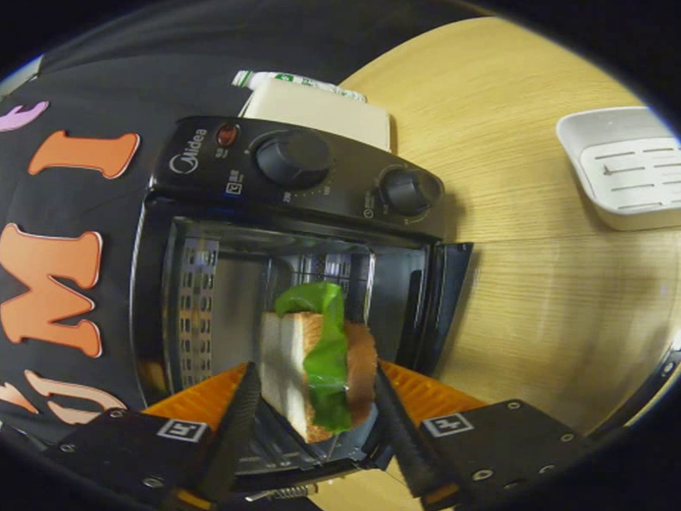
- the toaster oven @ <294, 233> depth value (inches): 6.3
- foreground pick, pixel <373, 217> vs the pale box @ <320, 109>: pixel <373, 217>
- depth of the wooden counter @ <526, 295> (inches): 5.6
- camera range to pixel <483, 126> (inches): 6.9
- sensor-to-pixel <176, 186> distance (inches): 4.5
